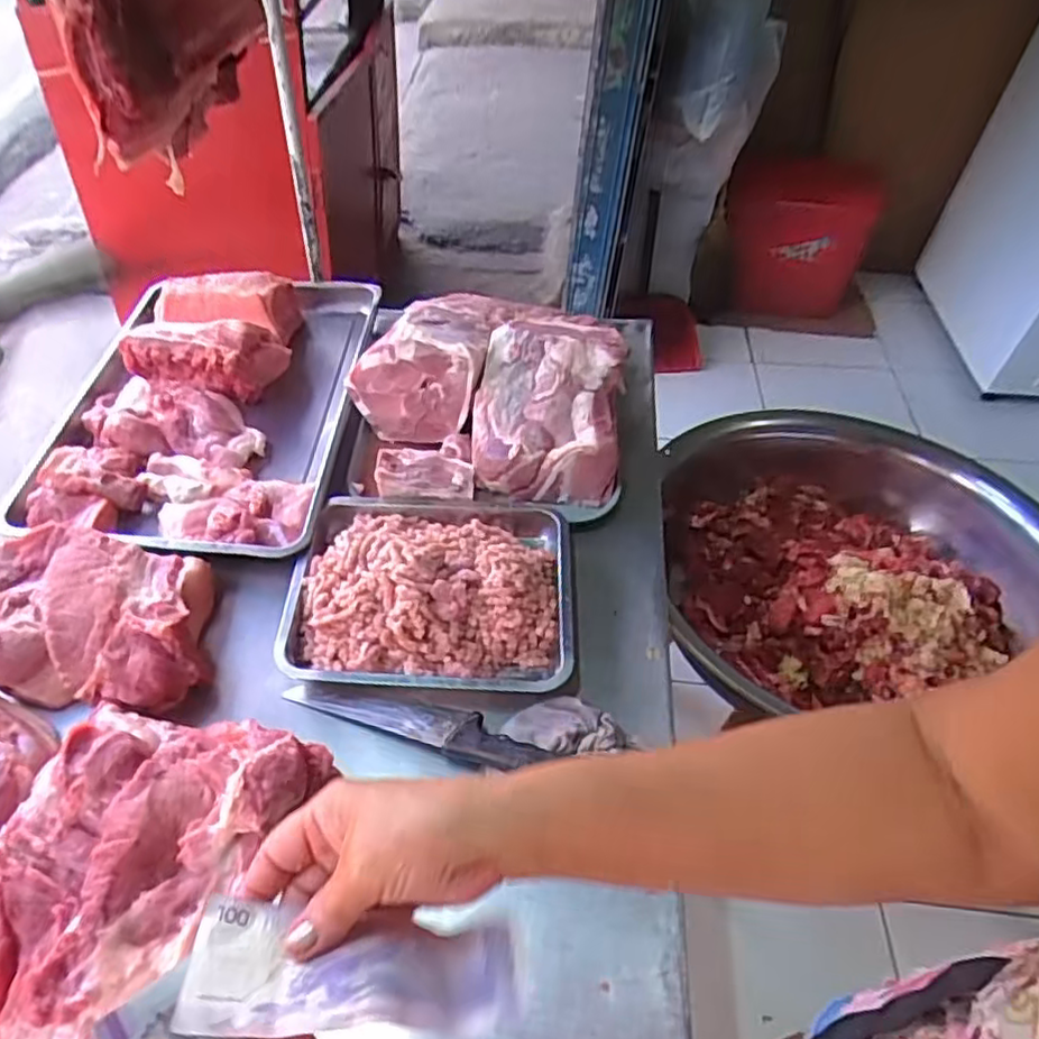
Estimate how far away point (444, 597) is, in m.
0.77
